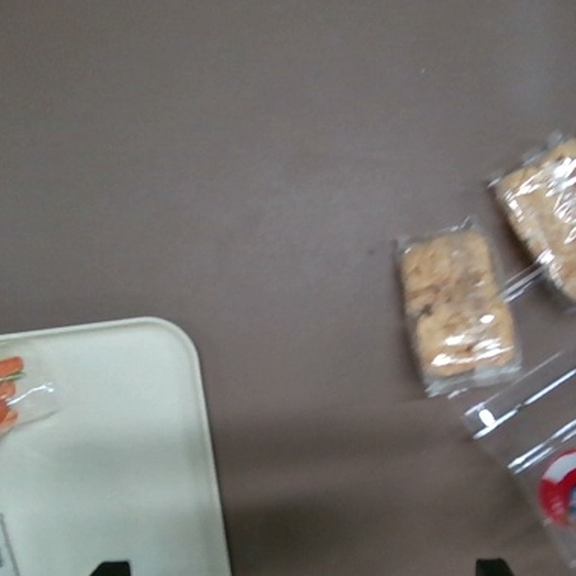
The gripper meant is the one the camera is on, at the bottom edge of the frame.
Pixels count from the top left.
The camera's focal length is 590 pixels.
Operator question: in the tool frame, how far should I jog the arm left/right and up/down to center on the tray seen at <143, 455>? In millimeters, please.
136 millimeters left and 44 millimeters down.
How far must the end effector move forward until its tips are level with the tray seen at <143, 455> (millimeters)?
254 millimeters.
